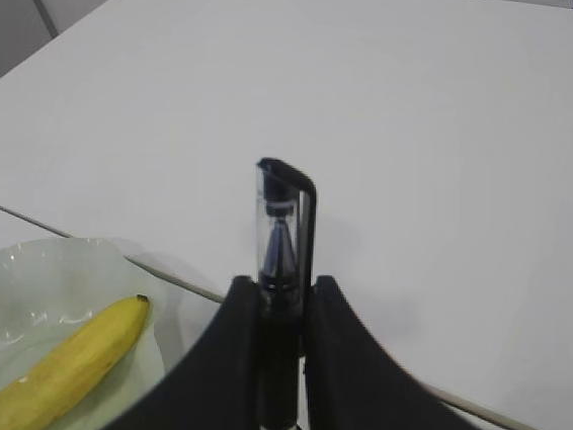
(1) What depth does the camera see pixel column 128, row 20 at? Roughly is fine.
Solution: I'd say 0.77 m.
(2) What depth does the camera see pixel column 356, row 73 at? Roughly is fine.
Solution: I'd say 0.62 m.
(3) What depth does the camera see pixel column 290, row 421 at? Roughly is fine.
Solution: I'd say 0.12 m.
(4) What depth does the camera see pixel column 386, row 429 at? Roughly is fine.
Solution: I'd say 0.06 m.
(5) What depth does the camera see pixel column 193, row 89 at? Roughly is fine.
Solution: I'd say 0.63 m.
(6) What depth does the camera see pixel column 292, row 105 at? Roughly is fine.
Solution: I'd say 0.59 m.
